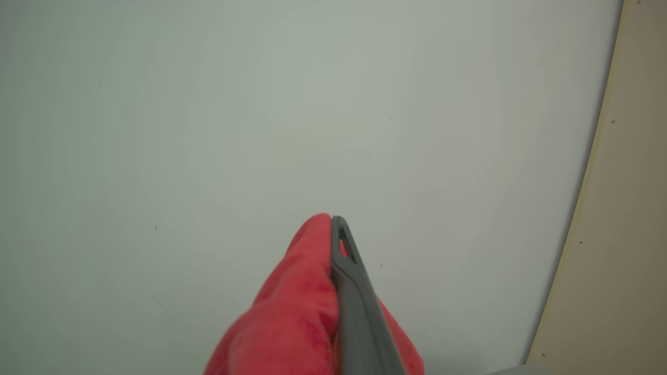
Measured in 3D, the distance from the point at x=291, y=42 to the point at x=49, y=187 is 51.8 centimetres.
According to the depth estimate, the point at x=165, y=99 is 47.3 centimetres from the camera.
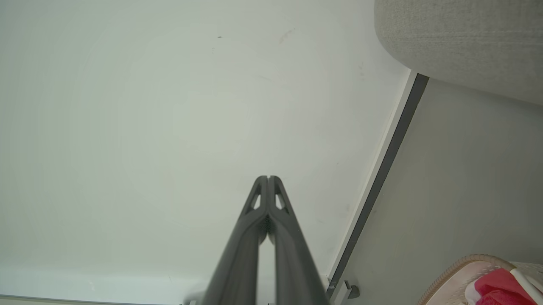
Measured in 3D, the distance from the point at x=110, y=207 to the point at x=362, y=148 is 93.1 centimetres.
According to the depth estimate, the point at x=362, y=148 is 69.0 centimetres from the camera.
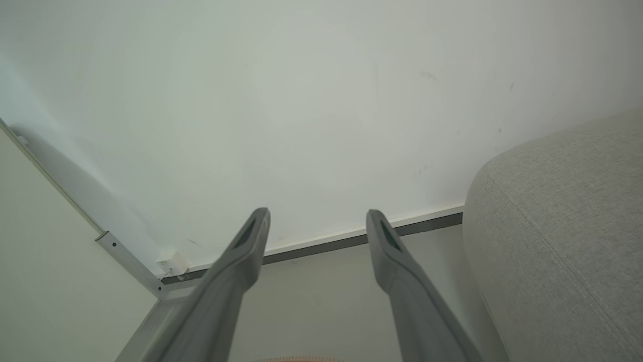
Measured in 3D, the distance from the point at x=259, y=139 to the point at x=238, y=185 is 17.3 centimetres.
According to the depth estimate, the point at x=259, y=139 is 66.1 centimetres from the camera.
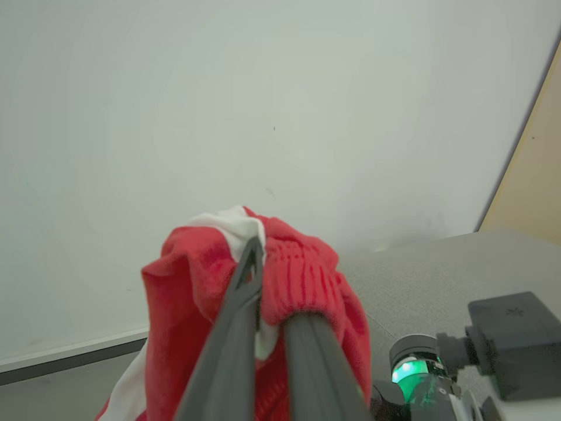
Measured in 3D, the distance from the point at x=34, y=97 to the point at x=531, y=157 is 169.4 centimetres.
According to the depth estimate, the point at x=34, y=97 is 43.7 centimetres from the camera.
